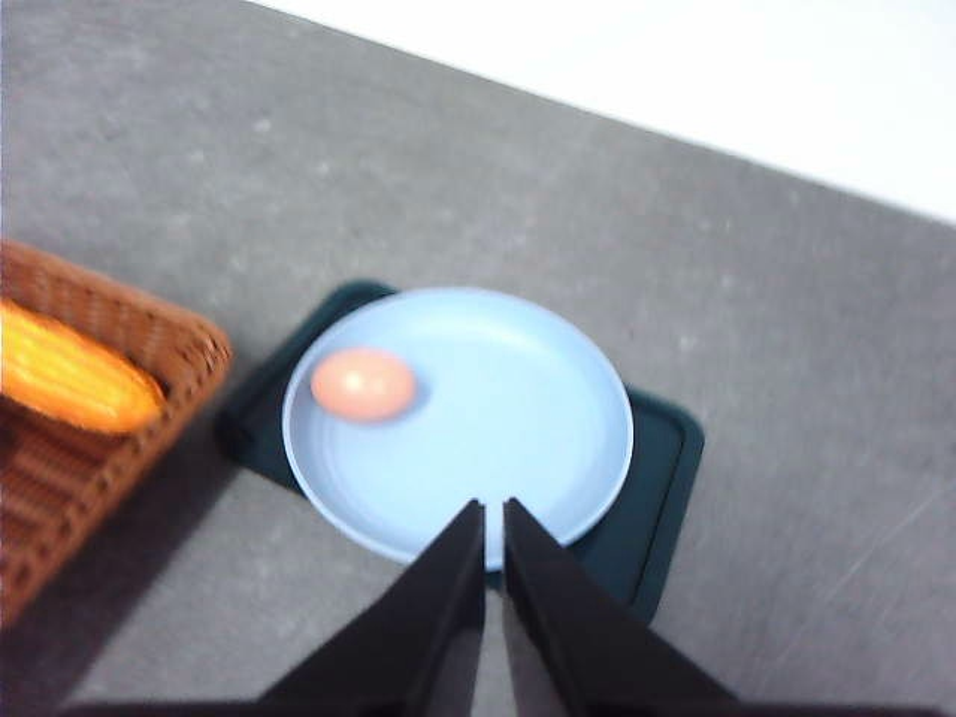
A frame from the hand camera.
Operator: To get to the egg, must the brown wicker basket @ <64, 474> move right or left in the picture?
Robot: right
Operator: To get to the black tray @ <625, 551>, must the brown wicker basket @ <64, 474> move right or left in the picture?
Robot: right
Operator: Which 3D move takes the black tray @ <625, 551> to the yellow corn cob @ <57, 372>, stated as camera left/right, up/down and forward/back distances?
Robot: left by 30.1cm; up by 10.0cm; back by 2.2cm
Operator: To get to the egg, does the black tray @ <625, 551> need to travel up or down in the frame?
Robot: up
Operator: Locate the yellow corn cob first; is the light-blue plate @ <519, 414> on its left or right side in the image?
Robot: right
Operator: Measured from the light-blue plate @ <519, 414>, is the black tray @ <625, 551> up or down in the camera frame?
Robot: down
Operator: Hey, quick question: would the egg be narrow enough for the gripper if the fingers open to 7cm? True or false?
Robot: true
